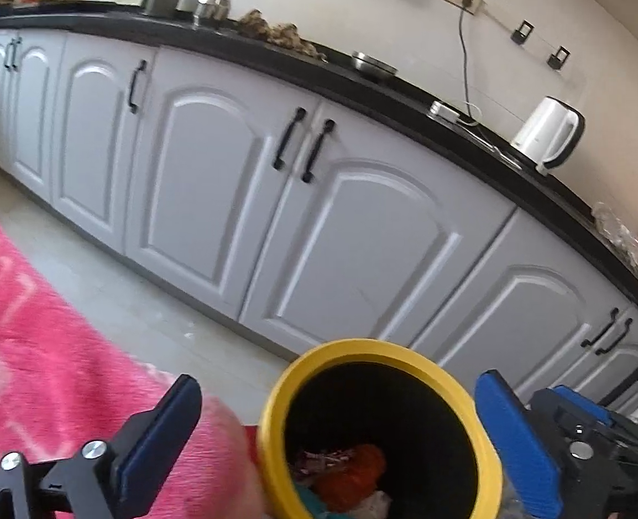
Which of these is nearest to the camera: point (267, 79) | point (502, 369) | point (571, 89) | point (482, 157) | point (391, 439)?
point (391, 439)

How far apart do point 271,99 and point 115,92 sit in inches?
16.78

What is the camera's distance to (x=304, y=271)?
28.95 inches

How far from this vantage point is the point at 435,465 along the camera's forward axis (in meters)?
0.366

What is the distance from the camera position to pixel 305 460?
41.9 centimetres

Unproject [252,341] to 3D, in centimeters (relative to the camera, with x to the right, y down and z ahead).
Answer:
(-19.1, 23.2, 94.8)

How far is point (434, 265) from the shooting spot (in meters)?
0.639

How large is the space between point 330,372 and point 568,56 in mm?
1153

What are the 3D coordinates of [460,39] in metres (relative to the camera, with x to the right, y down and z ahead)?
(0.433, -0.712, 0.849)

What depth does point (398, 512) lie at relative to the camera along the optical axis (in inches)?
14.69

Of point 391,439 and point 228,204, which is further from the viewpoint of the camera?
point 228,204

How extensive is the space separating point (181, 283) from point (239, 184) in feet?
1.153

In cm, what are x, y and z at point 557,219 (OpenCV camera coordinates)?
(42.7, -8.2, 50.4)

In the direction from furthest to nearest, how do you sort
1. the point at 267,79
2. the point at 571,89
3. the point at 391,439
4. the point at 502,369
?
the point at 571,89
the point at 502,369
the point at 267,79
the point at 391,439

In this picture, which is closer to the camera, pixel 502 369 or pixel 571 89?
pixel 502 369

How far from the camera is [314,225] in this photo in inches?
26.63

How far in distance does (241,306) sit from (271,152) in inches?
15.81

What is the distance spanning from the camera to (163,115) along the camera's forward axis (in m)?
0.648

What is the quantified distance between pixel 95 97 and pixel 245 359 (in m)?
0.829

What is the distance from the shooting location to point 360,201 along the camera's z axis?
625mm

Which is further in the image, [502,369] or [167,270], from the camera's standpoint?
[167,270]

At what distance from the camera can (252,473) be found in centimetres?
22.1

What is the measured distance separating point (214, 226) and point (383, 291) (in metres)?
0.402
